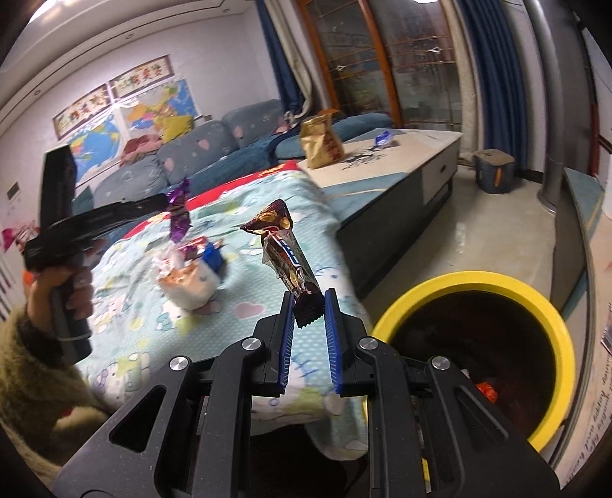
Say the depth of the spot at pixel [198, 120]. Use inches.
It's about 102.8 in away.
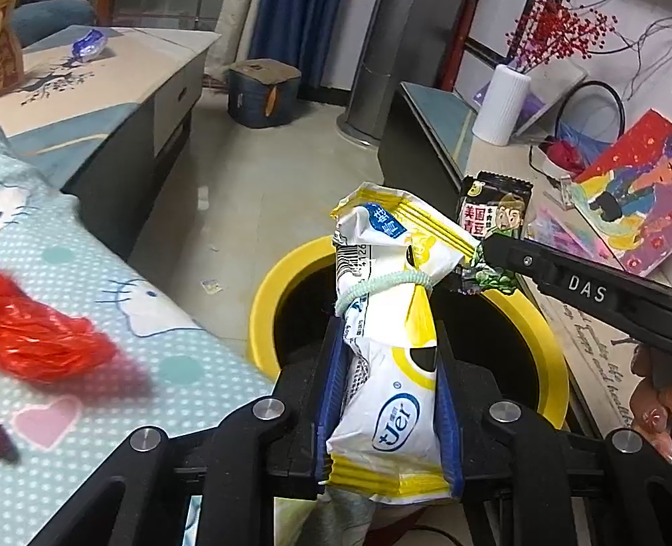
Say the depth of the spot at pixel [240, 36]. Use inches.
It's about 66.8 in away.
